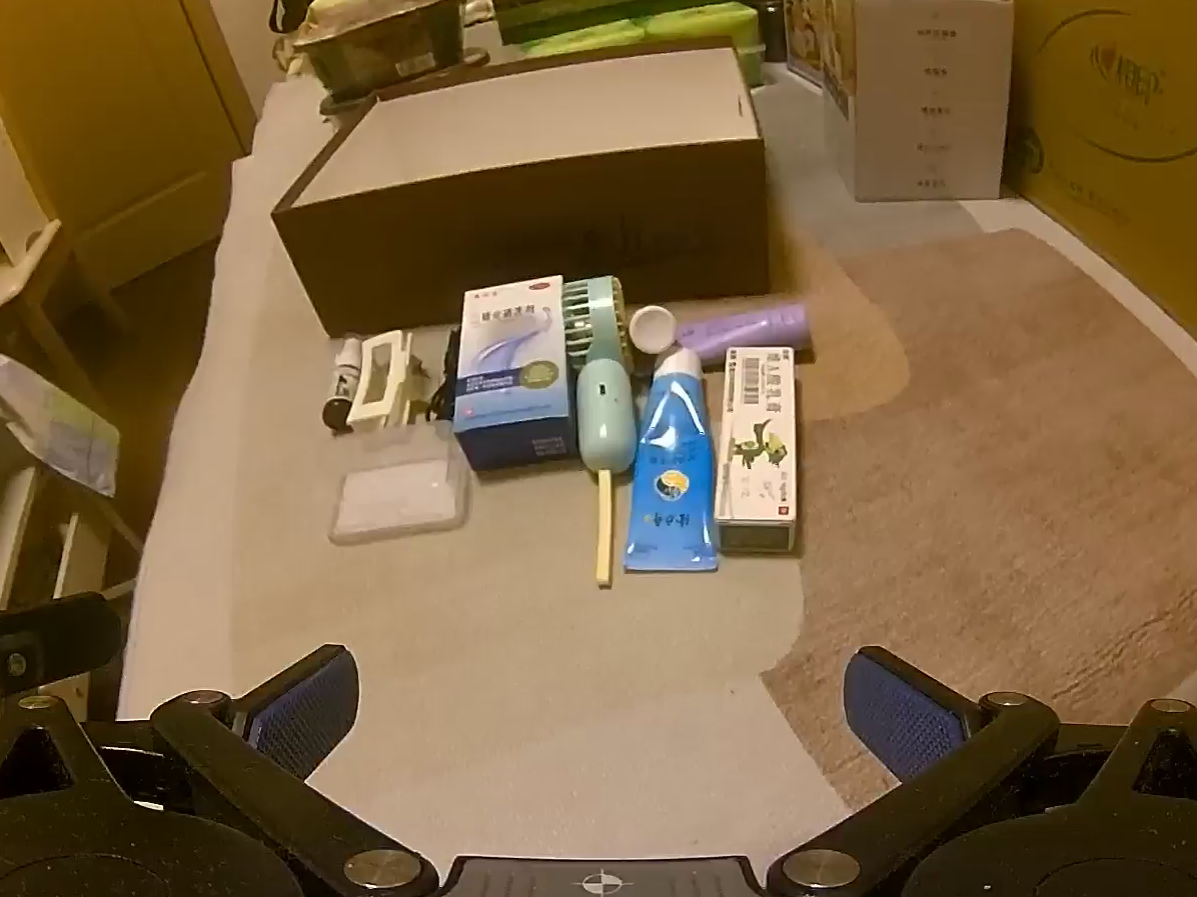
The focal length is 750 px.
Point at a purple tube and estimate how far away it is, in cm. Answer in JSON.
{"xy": [778, 325], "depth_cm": 43.9}
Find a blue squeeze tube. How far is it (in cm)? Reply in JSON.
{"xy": [672, 492], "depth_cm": 39.3}
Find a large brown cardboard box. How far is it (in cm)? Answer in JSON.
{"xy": [1144, 118], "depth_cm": 36.9}
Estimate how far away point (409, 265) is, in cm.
50.3
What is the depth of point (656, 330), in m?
0.428
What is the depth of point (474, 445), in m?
0.414
